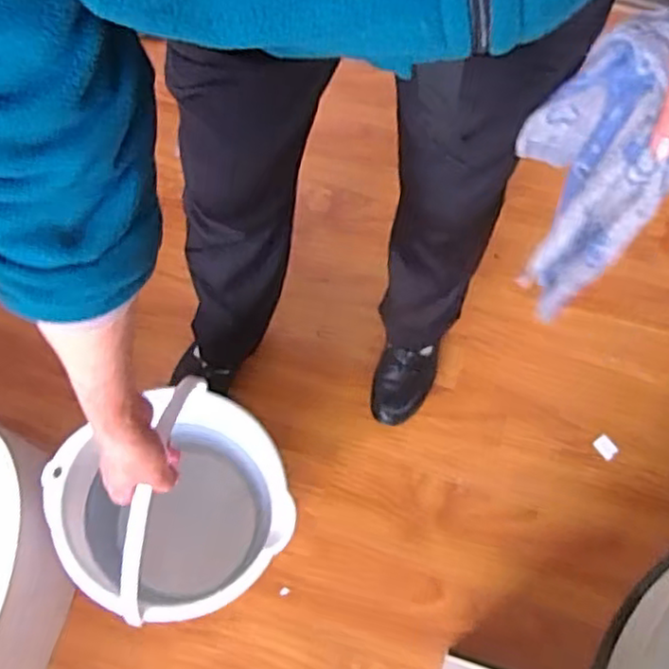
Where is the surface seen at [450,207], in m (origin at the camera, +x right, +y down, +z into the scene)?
(0.117, -0.127, 0.714)

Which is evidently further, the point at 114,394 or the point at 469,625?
the point at 469,625

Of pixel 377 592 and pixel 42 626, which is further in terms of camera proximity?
pixel 377 592

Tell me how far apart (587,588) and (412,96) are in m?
0.769

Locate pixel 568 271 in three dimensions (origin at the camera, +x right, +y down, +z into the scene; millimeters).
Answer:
(206, -54, 623)

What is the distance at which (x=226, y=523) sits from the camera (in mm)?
878

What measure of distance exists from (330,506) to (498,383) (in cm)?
34.8

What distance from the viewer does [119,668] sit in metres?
0.927

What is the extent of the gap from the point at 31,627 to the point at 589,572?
2.649ft

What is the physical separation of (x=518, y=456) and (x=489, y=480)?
0.066 meters

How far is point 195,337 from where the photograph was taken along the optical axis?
1.063 m

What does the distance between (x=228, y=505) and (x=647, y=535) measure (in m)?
0.663

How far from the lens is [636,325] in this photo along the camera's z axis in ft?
3.954

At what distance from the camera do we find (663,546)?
42.14 inches

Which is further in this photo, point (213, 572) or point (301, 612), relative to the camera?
point (301, 612)

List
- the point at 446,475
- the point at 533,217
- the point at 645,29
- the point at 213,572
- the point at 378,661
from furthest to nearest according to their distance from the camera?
the point at 533,217
the point at 446,475
the point at 378,661
the point at 213,572
the point at 645,29

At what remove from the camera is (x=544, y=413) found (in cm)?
114.1

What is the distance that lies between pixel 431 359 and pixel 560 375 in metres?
0.233

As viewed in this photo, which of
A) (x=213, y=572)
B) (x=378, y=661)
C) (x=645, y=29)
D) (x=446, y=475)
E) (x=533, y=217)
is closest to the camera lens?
(x=645, y=29)

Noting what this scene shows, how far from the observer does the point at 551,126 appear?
0.610m

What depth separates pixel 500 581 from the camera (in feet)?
3.347

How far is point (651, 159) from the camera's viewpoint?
1.656 ft

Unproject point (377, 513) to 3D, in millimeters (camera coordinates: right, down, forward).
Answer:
(65, 277, 1035)
